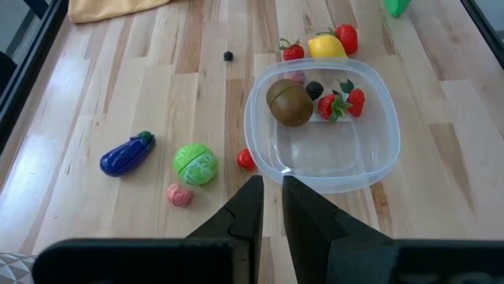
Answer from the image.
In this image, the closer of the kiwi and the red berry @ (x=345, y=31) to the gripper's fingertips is the kiwi.
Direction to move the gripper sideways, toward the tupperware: right.
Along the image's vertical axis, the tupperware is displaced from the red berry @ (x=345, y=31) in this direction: down.
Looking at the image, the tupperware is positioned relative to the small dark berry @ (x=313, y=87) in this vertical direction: down.
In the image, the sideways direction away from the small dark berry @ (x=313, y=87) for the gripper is left.
